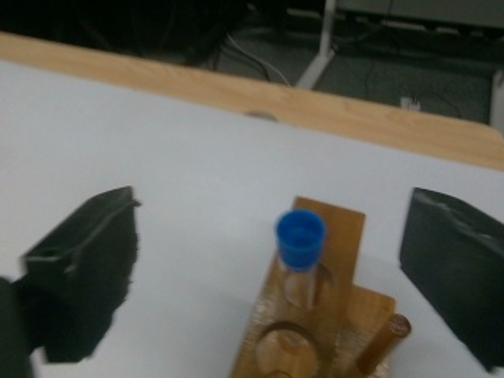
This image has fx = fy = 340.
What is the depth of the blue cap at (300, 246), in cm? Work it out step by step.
Actual size ≈ 2.0 cm
Edges: (300, 210), (300, 270)
Size in pixels = 270 - 210 = 60 px
Depth = focal length · actual size / size in pixels = 340 · 2.0 / 60 = 11.3 cm
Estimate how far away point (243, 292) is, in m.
0.231
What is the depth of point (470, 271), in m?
0.068
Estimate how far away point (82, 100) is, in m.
0.403
